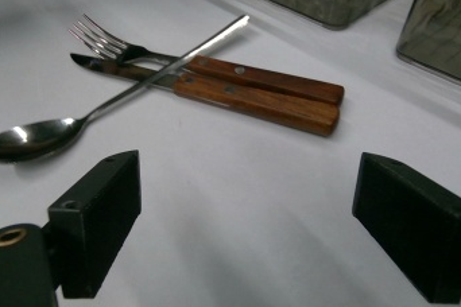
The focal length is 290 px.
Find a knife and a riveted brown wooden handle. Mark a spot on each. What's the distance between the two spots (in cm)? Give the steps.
Knife: pixel (308, 115), depth: about 14.9 cm
Riveted brown wooden handle: pixel (247, 76), depth: about 17.3 cm
Difference across the image: about 3.8 cm
Depth difference = 17.3 - 14.9 = 2.4 cm
Straight-line distance = sqrt(difference across the image^2 + depth difference^2) = sqrt(3.8^2 + 2.4^2) = 4.5 cm
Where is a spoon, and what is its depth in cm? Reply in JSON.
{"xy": [30, 142], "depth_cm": 16.4}
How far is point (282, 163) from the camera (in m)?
0.14
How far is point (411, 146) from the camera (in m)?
0.14
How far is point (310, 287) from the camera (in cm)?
10.8
